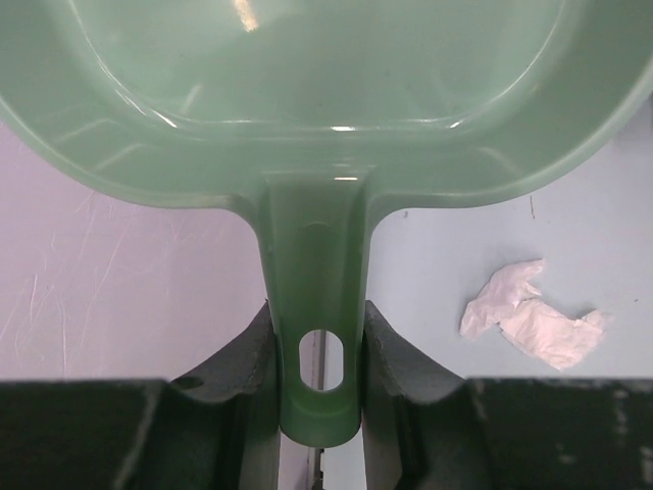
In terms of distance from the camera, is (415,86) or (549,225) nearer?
(415,86)

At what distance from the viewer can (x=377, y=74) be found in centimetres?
10.1

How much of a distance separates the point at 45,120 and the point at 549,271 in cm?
41.1

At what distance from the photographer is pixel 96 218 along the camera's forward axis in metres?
0.331

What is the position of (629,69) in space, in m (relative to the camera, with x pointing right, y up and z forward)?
(0.061, 0.037, 0.081)

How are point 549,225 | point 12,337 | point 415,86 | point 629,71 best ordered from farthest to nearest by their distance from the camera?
point 549,225 > point 12,337 > point 415,86 > point 629,71

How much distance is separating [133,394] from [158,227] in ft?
1.238

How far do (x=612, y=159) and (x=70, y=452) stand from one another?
1.516ft

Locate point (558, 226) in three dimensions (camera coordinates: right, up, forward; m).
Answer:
(0.225, 0.022, 0.390)

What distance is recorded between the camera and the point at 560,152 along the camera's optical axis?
3.30 inches

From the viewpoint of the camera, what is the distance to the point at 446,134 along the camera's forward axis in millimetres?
103

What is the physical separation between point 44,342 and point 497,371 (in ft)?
1.300

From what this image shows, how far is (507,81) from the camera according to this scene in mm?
100

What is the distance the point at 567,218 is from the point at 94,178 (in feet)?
1.359

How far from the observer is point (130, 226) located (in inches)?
14.00

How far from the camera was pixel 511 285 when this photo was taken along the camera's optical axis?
0.402 m

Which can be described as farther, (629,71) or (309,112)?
(309,112)

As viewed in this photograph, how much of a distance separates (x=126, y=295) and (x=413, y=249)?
30.5 cm

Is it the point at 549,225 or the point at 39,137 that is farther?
the point at 549,225

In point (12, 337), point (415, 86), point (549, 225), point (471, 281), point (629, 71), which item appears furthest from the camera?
point (471, 281)

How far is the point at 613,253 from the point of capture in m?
0.361

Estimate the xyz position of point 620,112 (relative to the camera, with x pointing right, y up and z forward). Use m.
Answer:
(0.058, 0.027, 0.079)

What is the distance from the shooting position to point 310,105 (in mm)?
105
